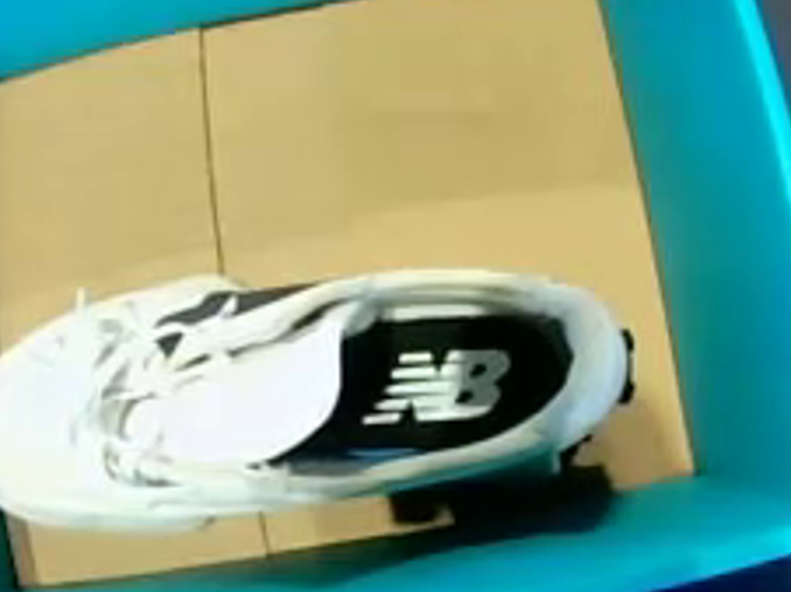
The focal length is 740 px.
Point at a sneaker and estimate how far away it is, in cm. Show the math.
Location: (187, 404)
Edge pixels: (277, 290), (310, 501)
Span in pixels = sqrt((310 - 277)**2 + (501 - 290)**2) = 214 px
Physical span ~ 7.2 cm
Distance from the camera = focal length * physical span / span in pixels = 740 * 7.2 / 214 = 24.9 cm
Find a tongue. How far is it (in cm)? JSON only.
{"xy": [271, 397], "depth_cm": 22.5}
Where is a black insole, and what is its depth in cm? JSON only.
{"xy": [428, 387], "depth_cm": 29.5}
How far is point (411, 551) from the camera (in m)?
0.30
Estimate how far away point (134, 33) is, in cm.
31.9
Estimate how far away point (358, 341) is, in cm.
29.2
